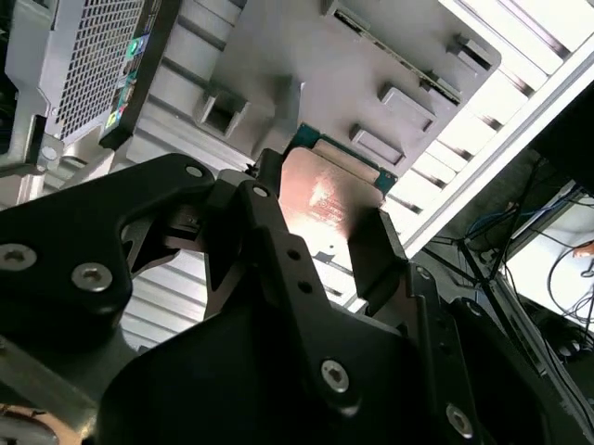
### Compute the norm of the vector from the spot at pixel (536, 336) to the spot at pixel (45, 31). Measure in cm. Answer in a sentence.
The spot at pixel (536, 336) and the spot at pixel (45, 31) sit about 134.8cm from each other.

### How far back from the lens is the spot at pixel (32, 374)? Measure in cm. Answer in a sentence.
The spot at pixel (32, 374) lies at roughly 5.7cm from the camera.

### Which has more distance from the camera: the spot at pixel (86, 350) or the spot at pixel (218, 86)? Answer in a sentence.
Seen from the camera, of the spot at pixel (218, 86) and the spot at pixel (86, 350) the further one is the spot at pixel (218, 86).

